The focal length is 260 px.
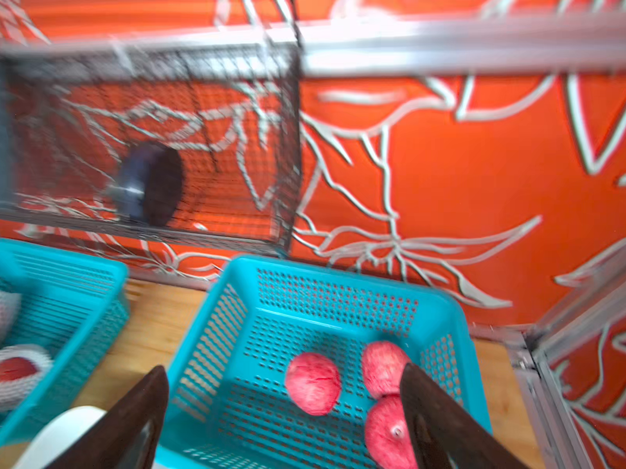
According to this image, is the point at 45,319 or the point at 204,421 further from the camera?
the point at 45,319

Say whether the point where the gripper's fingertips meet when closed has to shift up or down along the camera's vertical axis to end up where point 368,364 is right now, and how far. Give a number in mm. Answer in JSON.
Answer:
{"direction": "down", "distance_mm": 118}

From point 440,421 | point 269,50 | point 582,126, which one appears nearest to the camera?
point 440,421

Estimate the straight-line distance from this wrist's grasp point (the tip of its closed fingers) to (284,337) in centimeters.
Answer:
37.6

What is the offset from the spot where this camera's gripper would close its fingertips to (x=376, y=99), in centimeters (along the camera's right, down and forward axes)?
(7.3, -17.7, 17.9)

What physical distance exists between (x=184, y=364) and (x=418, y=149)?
1.215ft

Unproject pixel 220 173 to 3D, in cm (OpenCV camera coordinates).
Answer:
(-13.6, -8.3, 36.7)

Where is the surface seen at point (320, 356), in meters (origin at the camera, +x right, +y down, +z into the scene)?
(0.008, 0.153, 0.361)

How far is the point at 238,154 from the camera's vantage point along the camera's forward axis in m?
0.34

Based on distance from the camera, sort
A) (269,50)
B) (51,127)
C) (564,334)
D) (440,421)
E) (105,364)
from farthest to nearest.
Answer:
1. (564,334)
2. (105,364)
3. (51,127)
4. (269,50)
5. (440,421)

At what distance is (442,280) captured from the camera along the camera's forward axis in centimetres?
43.7

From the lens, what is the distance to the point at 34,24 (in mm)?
251

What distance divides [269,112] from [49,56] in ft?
0.79

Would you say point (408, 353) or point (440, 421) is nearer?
point (440, 421)

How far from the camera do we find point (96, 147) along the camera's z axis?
0.36 meters

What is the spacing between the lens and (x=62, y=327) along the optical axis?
0.46m

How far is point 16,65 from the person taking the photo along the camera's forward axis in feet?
0.83

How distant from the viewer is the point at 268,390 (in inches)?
15.57

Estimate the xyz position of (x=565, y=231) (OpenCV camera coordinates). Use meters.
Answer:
(0.303, -0.003, 0.354)

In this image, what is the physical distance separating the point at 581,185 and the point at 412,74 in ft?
0.73

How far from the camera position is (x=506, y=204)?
0.34 metres

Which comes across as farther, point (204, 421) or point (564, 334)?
point (564, 334)

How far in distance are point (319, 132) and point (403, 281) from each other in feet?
0.89

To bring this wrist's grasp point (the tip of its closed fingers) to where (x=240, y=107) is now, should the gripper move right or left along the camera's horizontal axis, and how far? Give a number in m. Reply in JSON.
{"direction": "left", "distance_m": 0.076}

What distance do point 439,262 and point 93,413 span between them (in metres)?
0.51

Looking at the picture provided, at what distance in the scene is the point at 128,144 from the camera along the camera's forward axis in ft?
1.15

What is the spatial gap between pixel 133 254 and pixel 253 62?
1.577 ft
